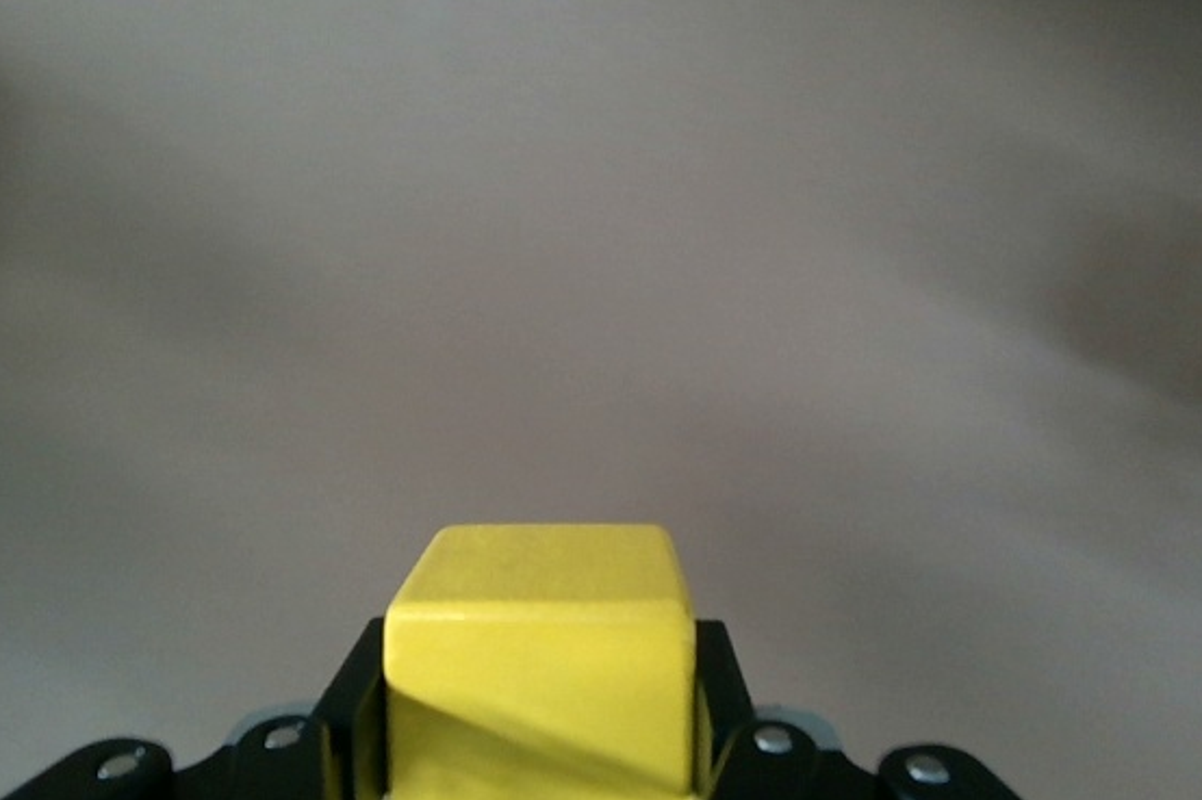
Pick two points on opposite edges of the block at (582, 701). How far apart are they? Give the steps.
Real span ≈ 4.7 cm
Edges: (389, 701), (693, 701)
Apparent span = 693 - 389 = 304 px
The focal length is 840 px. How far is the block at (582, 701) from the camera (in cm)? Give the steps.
Distance = focal length · real span / apparent span = 840 · 4.7 / 304 = 13.0 cm
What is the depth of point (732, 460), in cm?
50.3
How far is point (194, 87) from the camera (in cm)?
48.0
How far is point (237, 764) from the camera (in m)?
0.109
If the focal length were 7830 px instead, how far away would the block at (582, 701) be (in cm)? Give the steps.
Distance = focal length · real span / apparent span = 7830 · 4.7 / 304 = 121.1 cm
